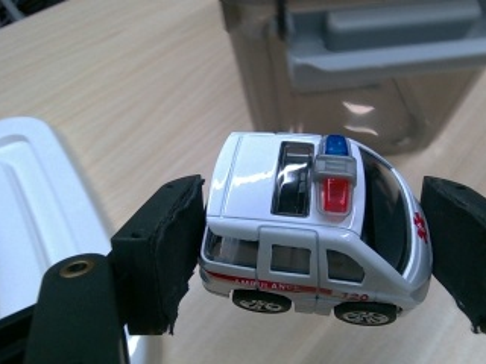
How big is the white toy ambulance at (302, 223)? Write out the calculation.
Real size ≈ 5.8 cm
Opposite edges: (207, 212), (428, 239)
Size in pixels = √((428 − 207)² + (239 − 212)²) = 223 px
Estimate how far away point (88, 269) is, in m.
0.065
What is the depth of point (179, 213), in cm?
7.9
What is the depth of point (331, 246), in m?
0.076
